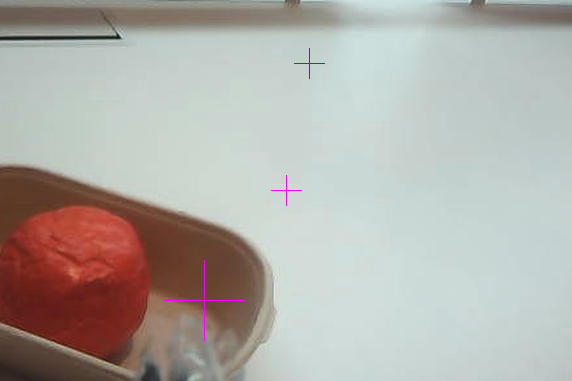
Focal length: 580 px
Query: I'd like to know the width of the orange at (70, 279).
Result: 7.2 cm
